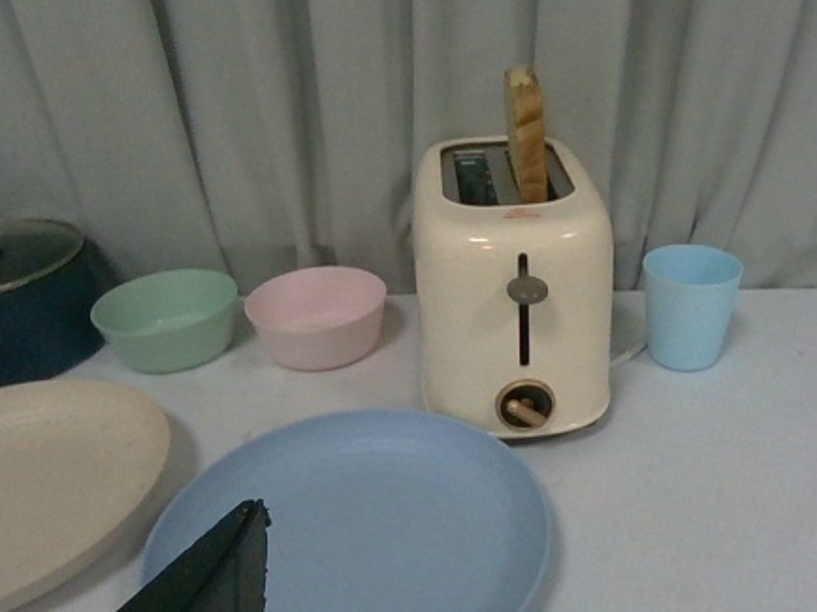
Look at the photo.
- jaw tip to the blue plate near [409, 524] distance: 37.2 centimeters
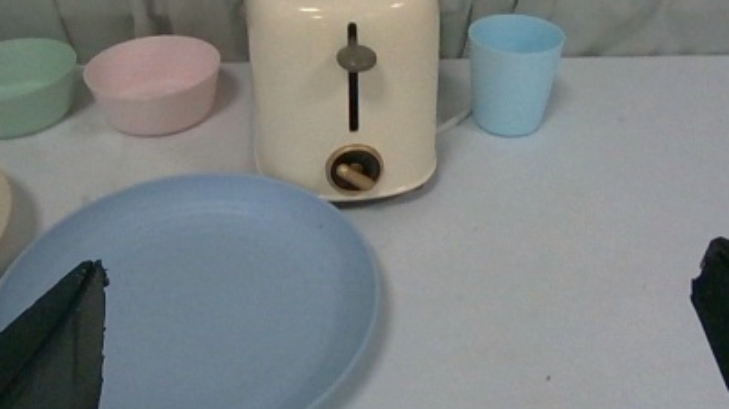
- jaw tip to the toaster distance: 35.9 centimeters
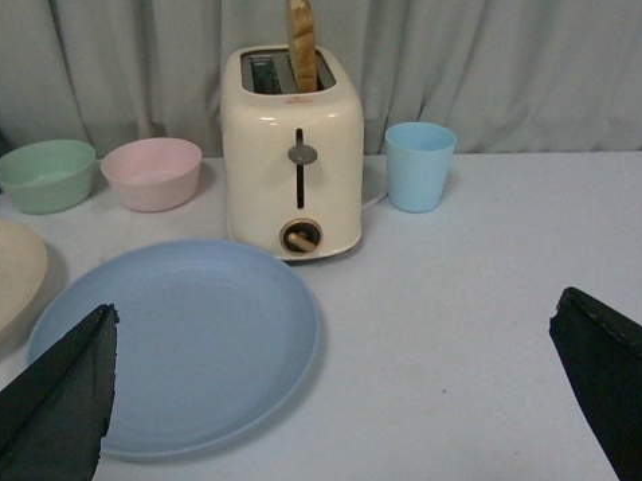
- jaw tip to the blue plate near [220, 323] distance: 37.0 centimeters
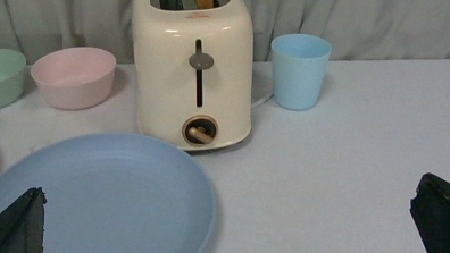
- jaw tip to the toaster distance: 35.8 centimeters
